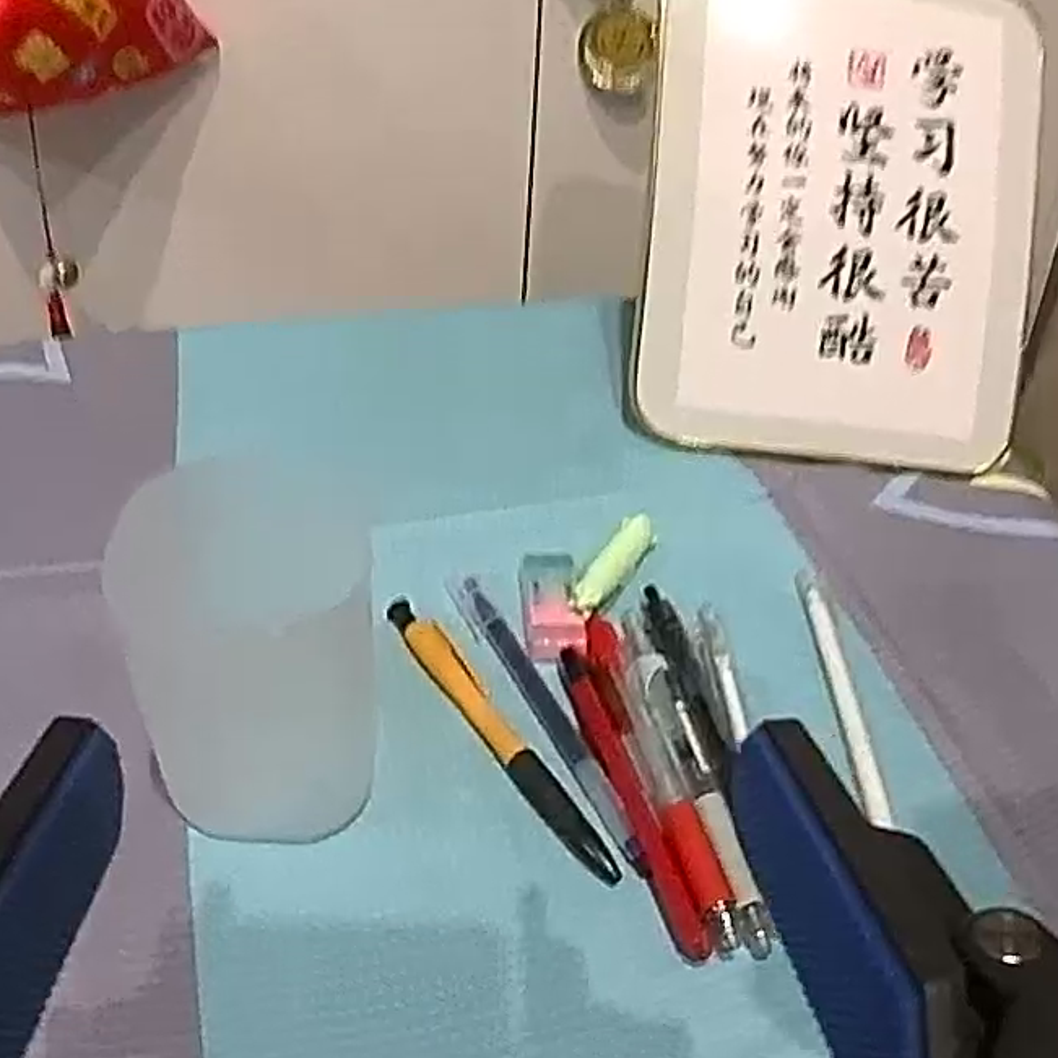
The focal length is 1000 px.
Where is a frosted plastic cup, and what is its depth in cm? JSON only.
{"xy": [241, 559], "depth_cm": 28.1}
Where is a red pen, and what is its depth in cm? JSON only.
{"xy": [602, 735], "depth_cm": 31.1}
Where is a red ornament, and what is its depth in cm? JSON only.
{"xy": [51, 2], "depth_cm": 48.0}
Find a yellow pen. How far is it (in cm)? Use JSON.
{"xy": [431, 647], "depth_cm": 34.4}
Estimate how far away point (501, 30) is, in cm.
65.9
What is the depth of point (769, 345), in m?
0.44
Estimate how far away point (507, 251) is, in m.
0.77
